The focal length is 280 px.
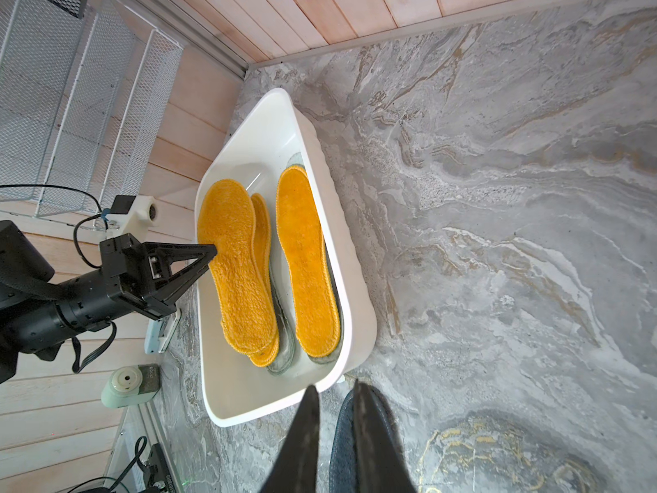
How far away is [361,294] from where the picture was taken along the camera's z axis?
257mm

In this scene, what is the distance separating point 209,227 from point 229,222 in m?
0.030

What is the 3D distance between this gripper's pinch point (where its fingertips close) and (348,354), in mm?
123

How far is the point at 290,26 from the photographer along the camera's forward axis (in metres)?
0.453

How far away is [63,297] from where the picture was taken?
27.5 cm

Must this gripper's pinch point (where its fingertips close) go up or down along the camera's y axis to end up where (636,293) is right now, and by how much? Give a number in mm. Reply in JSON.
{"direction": "up", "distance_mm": 22}

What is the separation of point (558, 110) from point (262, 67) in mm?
524

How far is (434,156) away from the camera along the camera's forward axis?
0.273 meters

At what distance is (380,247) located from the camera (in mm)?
297

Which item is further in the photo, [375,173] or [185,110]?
[185,110]

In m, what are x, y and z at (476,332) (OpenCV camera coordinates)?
(0.122, 0.065, 0.222)

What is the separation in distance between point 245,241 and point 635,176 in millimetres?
368

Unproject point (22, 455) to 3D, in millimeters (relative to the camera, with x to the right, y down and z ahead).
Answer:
(-639, 409, 603)

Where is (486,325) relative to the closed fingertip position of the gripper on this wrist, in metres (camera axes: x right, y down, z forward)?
(0.124, 0.010, 0.123)

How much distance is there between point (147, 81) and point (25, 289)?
1.200ft

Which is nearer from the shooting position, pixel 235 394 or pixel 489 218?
pixel 489 218

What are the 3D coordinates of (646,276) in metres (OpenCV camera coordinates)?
(0.199, 0.018, 0.165)

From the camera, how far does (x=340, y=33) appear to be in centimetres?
42.1

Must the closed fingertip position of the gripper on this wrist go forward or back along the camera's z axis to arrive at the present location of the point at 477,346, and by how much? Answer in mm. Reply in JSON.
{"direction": "forward", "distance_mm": 125}

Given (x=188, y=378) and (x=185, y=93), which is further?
(x=185, y=93)

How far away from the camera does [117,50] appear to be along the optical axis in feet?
1.576

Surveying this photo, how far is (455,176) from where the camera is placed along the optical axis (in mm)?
255

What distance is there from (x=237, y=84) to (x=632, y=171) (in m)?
0.703

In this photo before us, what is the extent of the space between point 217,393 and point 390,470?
13.34 inches

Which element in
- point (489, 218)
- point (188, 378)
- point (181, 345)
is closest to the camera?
point (489, 218)

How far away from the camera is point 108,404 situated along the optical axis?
55.9 cm

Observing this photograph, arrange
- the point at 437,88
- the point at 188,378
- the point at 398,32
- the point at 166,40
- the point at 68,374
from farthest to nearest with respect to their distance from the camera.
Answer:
the point at 68,374 > the point at 188,378 > the point at 166,40 > the point at 398,32 > the point at 437,88
